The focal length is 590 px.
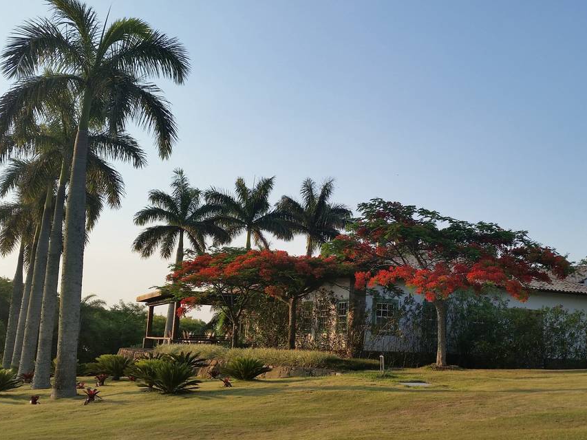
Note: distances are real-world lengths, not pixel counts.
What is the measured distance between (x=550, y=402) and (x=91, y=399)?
928cm

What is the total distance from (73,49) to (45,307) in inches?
344

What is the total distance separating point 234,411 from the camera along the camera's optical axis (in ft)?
34.8

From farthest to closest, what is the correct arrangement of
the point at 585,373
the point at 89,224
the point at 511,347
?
the point at 89,224 → the point at 511,347 → the point at 585,373

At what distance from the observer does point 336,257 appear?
62.9 feet

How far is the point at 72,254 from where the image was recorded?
15441 millimetres

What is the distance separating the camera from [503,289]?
67.1ft

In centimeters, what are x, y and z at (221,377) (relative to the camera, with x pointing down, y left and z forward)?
(430, 197, 1608)

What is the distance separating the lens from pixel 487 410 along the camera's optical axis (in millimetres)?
9485

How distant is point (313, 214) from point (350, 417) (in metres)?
32.1

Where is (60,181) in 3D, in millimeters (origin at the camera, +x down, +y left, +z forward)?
(-1483, 8880, 22606)

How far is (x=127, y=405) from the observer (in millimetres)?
12081

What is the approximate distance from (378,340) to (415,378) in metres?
6.51

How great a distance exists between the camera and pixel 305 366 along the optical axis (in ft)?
54.8

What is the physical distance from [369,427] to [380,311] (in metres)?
12.6

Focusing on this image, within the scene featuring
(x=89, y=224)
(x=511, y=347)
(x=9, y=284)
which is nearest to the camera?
(x=511, y=347)

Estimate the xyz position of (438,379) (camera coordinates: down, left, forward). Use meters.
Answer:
(3.81, -3.46, 14.00)

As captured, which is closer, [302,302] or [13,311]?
[302,302]

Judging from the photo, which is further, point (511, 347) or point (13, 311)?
point (13, 311)

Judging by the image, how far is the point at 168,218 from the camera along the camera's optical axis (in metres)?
37.6

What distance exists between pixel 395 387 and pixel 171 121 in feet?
34.2

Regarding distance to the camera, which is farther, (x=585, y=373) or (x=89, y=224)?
(x=89, y=224)

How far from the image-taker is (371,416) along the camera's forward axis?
9690 millimetres
